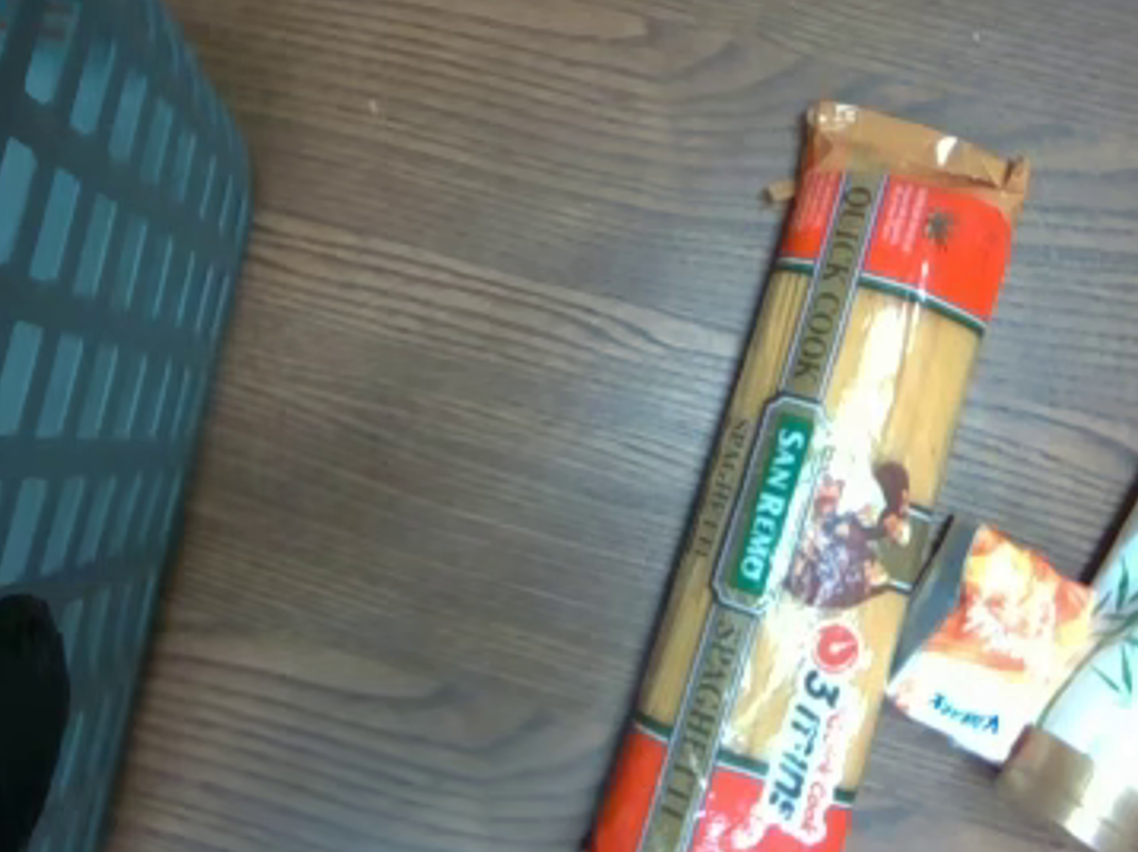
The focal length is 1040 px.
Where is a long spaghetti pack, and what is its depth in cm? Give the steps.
Location: (805, 548)
Opposite edges: (707, 477), (929, 545)
Size in the image = √((929 - 707)² + (545 - 477)²) = 232 px
True size ≈ 8.5 cm
Depth = focal length × true size / size in the image = 1040 × 8.5 / 232 = 38.1 cm
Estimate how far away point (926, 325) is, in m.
0.386
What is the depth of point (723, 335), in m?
0.420
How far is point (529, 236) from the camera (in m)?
0.426
